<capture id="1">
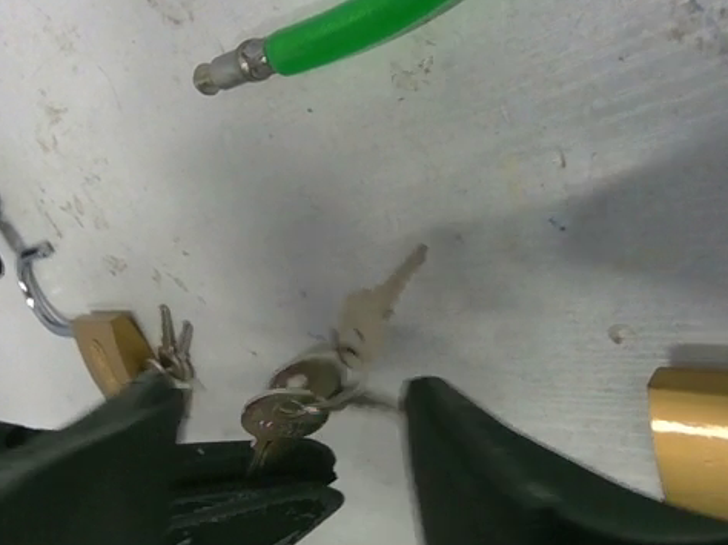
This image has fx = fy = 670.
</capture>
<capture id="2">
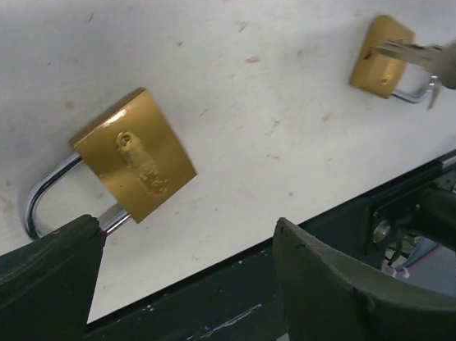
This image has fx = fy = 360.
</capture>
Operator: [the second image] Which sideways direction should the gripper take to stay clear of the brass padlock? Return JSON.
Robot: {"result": "right"}
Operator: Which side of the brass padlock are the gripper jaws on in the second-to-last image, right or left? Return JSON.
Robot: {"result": "right"}
